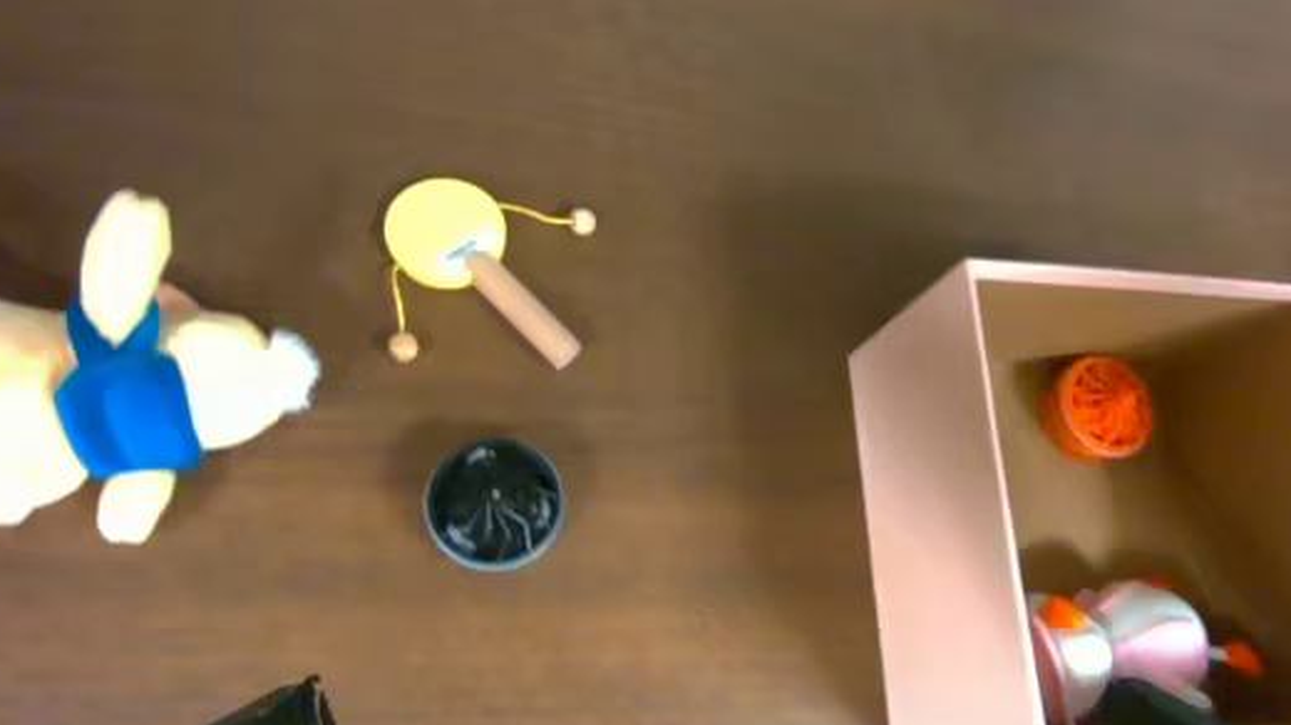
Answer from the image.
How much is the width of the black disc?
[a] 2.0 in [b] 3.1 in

a

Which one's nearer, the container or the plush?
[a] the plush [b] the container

a

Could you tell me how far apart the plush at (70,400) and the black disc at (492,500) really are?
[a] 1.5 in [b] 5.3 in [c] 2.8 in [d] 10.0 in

b

